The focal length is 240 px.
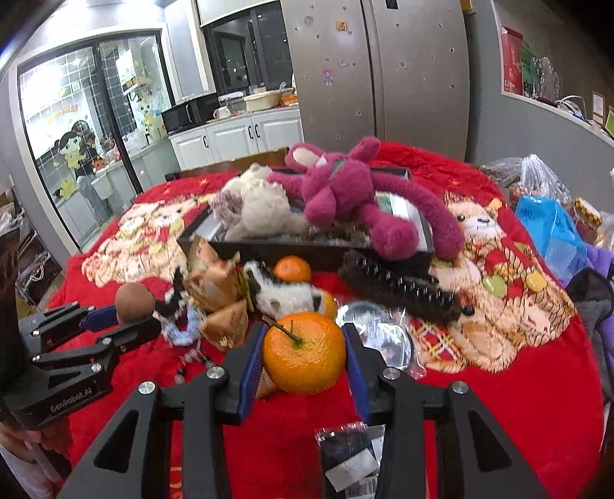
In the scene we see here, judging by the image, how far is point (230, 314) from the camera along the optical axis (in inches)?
7.40

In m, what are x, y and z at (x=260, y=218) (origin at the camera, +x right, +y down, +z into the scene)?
(-0.046, -0.052, 0.254)

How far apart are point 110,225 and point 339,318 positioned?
618mm

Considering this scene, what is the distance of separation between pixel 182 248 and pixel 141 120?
7.007ft

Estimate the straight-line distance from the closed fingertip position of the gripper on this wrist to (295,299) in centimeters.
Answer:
3.6

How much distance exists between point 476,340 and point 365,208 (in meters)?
0.19

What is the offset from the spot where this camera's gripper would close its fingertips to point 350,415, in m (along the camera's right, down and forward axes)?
(0.035, 0.074, 0.018)

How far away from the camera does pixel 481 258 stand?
23.0 cm

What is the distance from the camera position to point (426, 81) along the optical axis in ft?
2.46

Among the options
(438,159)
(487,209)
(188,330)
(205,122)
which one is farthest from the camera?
(205,122)

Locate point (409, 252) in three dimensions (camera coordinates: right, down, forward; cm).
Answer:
(9.1, -1.1, 18.6)

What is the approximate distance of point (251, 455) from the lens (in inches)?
5.15

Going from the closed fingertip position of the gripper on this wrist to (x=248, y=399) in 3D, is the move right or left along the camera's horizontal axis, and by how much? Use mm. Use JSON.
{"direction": "left", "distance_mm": 20}

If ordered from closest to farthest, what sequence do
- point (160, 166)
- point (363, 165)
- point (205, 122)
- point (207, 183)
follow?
point (363, 165)
point (207, 183)
point (205, 122)
point (160, 166)

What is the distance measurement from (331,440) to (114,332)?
16.8 cm

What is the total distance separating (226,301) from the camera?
201 millimetres

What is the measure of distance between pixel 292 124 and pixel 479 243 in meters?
1.60

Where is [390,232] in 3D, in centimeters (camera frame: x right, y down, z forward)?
(7.2, -2.7, 18.3)

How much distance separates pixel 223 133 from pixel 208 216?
5.490 feet

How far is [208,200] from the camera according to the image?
450mm

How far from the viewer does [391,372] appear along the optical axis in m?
0.07

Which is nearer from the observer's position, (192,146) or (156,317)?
(156,317)

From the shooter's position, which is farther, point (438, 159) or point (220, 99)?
point (220, 99)

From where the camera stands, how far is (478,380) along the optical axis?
140 millimetres

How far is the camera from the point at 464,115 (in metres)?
0.79

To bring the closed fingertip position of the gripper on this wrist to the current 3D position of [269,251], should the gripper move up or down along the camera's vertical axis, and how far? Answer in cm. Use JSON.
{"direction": "up", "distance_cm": 5.2}

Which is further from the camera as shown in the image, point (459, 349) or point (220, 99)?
point (220, 99)
